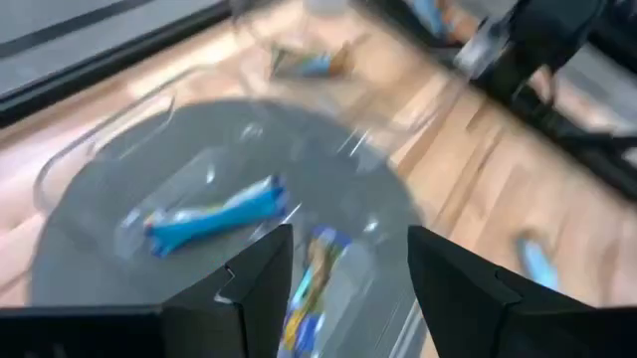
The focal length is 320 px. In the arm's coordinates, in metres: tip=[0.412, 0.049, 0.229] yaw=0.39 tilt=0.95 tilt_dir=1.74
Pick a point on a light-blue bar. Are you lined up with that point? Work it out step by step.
Light-blue bar: at (215, 215)
Where the gripper would land if lowered vertically: (261, 330)
Offset right in the picture ~ -0.056 m
Offset up in the picture ~ 0.088 m
Picture right, in the arm's axes = (cos(yaw), sin(yaw)) = (cos(0.39), sin(0.39)) = (0.925, 0.380)
Picture up, in the arm's axes = (-sin(yaw), cos(yaw)) = (-0.380, 0.925)
Move = offset right * picture right + offset up * picture up = -0.056 * (0.925, 0.380) + 0.088 * (-0.380, 0.925) = (-0.085, 0.060) m
Target = tip + move = (0.412, 0.049) + (-0.085, 0.060) = (0.327, 0.109) m
Distance to move = sqrt((-0.085)**2 + 0.060**2) = 0.104 m
Lined up (within 0.02 m)? 0.104 >= 0.02, so no
